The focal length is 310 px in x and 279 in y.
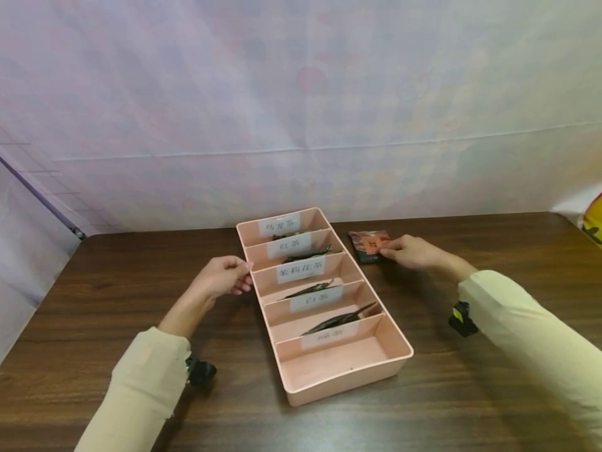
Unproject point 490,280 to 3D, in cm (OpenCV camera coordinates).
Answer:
(22.0, 7.0, 37.2)

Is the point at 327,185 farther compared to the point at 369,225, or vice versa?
the point at 369,225

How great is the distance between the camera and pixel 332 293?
450mm

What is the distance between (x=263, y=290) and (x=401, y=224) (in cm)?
36.4

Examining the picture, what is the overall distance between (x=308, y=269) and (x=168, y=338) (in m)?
0.237

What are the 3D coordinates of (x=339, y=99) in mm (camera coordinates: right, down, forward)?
(48, -176, 391)

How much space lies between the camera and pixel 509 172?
556mm

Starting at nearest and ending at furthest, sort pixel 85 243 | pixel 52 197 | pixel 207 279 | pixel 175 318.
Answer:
pixel 175 318, pixel 207 279, pixel 52 197, pixel 85 243

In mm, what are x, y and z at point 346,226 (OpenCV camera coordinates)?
(92, 0, 637)

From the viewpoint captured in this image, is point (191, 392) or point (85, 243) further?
point (85, 243)

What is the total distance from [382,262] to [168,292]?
0.385 metres

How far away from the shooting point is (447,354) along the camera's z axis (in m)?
0.441

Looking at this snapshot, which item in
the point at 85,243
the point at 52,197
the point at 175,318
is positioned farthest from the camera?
the point at 85,243

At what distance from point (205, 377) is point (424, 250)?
1.151 feet

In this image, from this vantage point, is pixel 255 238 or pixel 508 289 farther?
pixel 255 238

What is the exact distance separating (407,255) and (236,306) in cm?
28.3

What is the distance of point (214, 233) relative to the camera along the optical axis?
2.133 feet

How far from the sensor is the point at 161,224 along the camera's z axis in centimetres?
61.3

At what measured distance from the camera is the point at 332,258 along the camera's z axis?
0.498m

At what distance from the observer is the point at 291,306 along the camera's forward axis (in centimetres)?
44.4

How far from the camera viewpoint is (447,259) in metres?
0.431

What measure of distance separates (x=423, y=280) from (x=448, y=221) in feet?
0.719

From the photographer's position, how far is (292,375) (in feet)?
1.371
